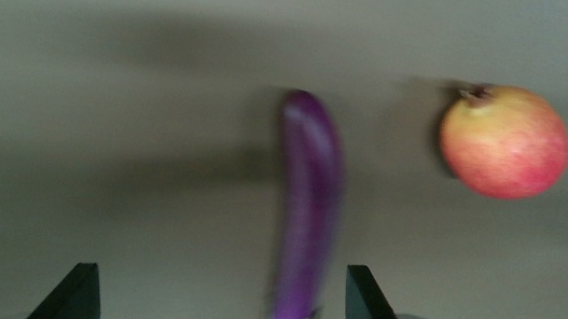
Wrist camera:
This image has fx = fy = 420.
(1) need to line up on the red apple, how much each way
Report lengths in centimetres. Just the number. Use signs: + is right and up.
Solution: (17.8, 3.5)
(2) Would the tool's pointing direction hit within 4 cm of the eggplant?
Solution: no
(3) Camera-to-eggplant range? Report lengths in centimetres. Just the number.
Solution: 29.2
(4) How far forward, along the gripper's axis, is the red apple from the tips of the jaws? Report lengths in centimetres. Just the number.
Solution: 11.4
